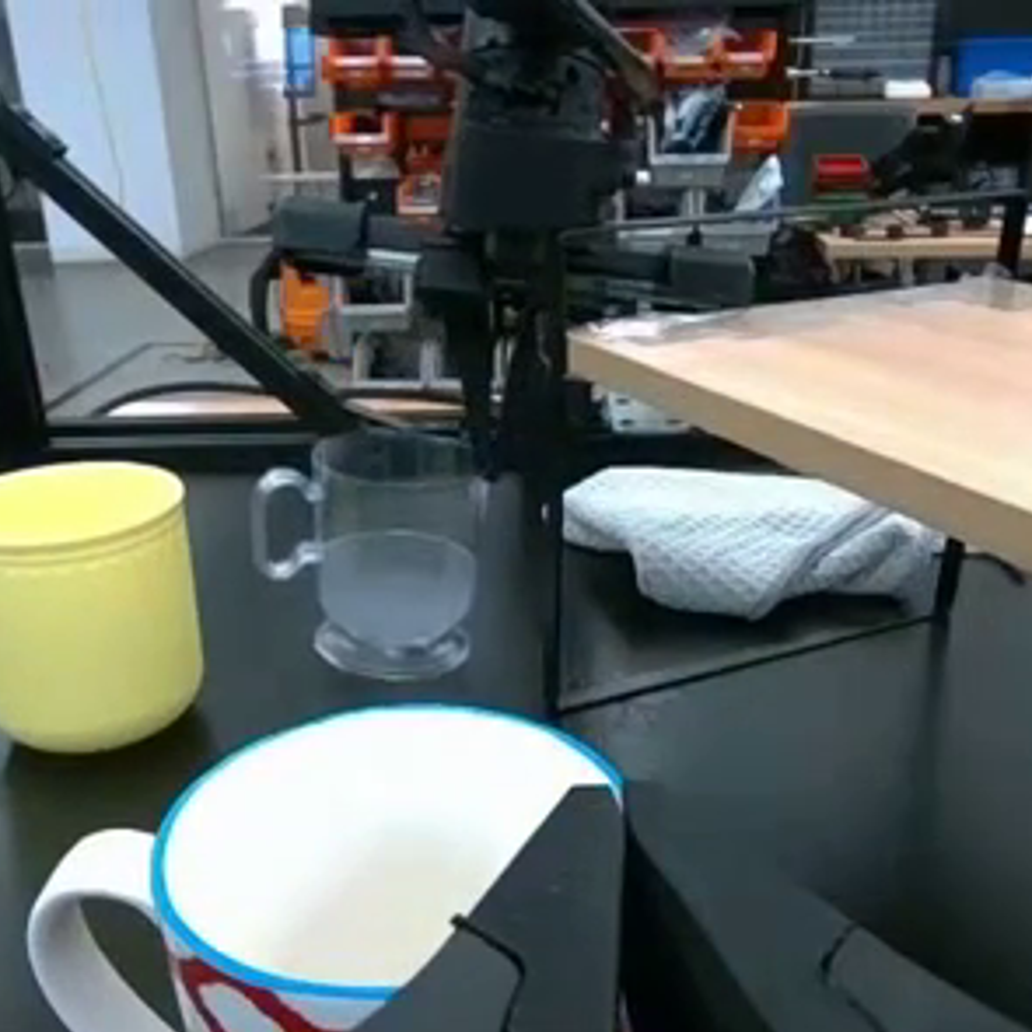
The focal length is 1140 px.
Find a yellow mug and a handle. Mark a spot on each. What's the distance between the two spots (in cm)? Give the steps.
Yellow mug: at (57, 540), depth ≈ 38.2 cm
Handle: at (103, 872), depth ≈ 21.1 cm
Difference across the image ≈ 10.7 cm
Depth difference = 38.2 − 21.1 = 17.1 cm
Total distance = √(difference across the image² + depth difference²) = √(10.7² + 17.1²) = 20.2 cm
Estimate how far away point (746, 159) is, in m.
2.008
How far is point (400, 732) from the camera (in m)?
0.235
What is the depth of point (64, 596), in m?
0.389
